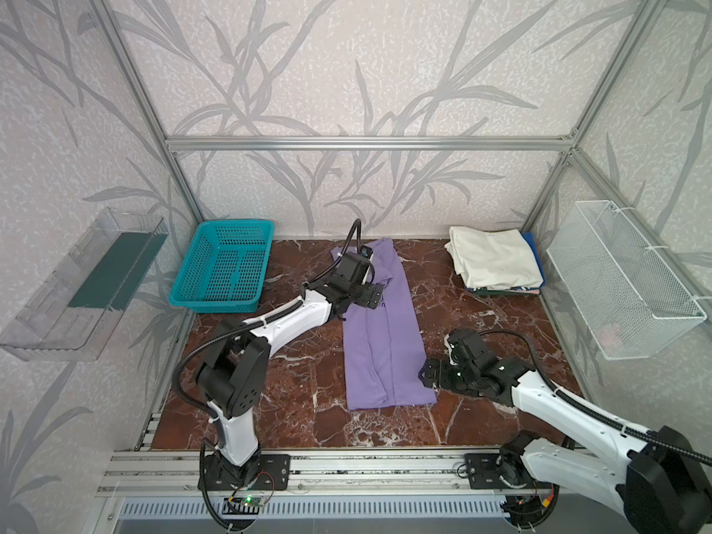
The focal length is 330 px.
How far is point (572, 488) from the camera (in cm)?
55.5
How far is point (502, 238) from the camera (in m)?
1.14
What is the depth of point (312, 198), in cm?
115.1
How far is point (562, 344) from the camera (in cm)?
101.2
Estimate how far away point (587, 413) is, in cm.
48.5
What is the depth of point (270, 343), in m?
0.49
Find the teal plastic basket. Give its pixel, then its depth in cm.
(225, 269), 114.3 cm
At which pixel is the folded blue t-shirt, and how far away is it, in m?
(529, 236), 1.203 m
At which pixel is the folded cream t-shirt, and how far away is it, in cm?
(502, 259), 106.1 cm
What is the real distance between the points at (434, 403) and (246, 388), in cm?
55.1
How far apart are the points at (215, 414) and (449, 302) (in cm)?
76.5
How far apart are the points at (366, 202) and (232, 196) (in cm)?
46.9
